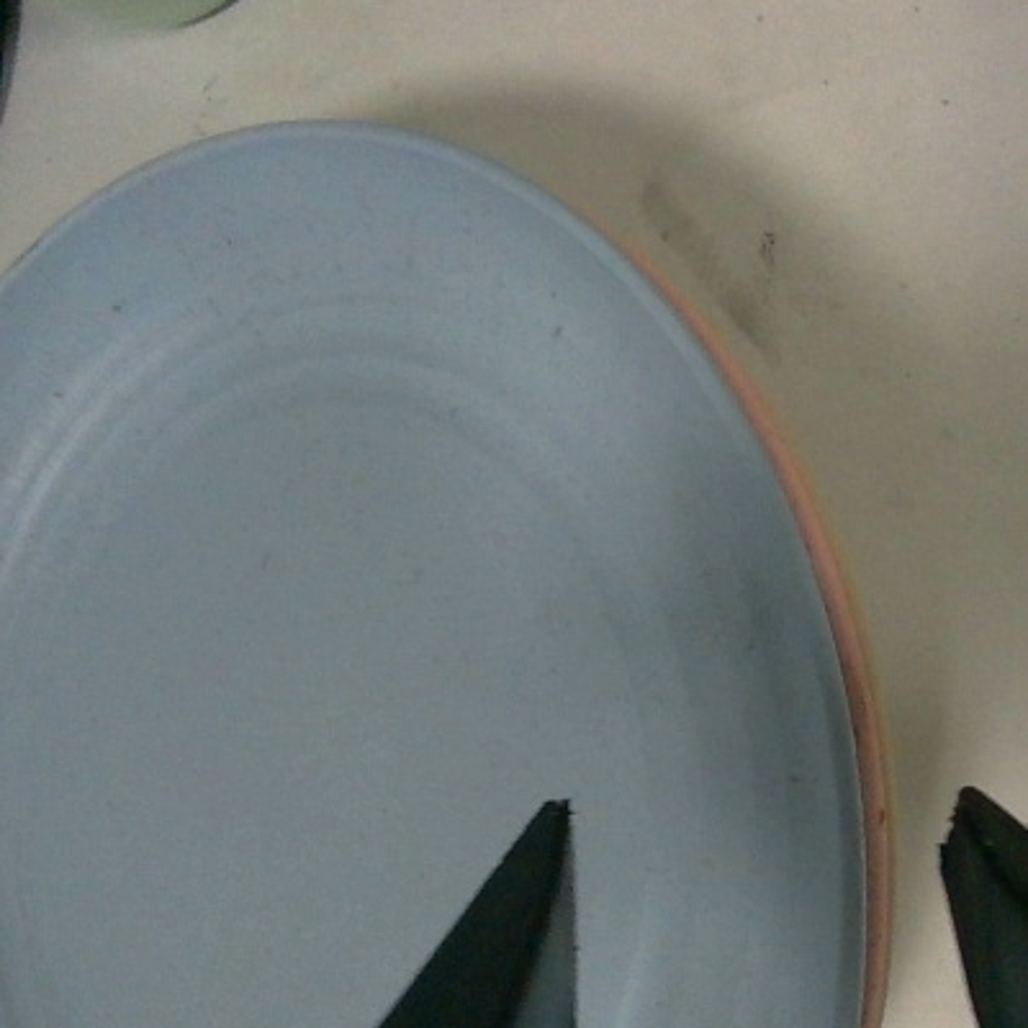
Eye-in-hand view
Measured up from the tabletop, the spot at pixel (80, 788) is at 0.016m.
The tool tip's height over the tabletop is 0.063m.
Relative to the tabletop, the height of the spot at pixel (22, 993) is 0.025m.
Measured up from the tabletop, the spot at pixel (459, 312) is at 0.016m.
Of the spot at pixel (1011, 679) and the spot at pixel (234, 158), the spot at pixel (1011, 679) is lower.
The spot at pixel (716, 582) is 0.016m above the tabletop.
